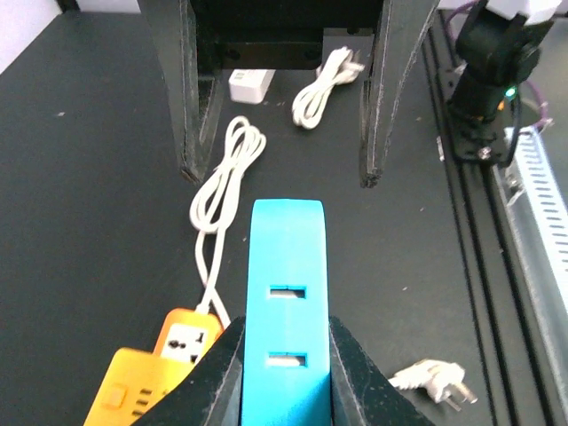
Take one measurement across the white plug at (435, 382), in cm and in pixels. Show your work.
True size ≈ 3.3 cm
Edge pixels: (430, 397), (444, 361)
Size in pixels = √((444 − 430)² + (397 − 361)²) = 39 px
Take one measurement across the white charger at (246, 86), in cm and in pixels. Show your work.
True size ≈ 5.8 cm
Edge pixels: (230, 86), (268, 86)
Size in pixels = 268 − 230 = 38 px
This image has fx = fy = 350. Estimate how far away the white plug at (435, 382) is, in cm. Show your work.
Depth = focal length × true size ÷ size in pixels = 350 × 3.3 ÷ 39 = 29.6 cm
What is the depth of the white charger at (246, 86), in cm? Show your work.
Depth = focal length × true size ÷ size in pixels = 350 × 5.8 ÷ 38 = 53.4 cm
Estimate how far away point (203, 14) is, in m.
0.140
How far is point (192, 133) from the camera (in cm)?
12.4
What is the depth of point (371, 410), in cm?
5.5
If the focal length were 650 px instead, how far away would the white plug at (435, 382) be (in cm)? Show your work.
Depth = focal length × true size ÷ size in pixels = 650 × 3.3 ÷ 39 = 55.0 cm
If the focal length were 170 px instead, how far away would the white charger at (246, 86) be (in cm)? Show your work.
Depth = focal length × true size ÷ size in pixels = 170 × 5.8 ÷ 38 = 25.9 cm
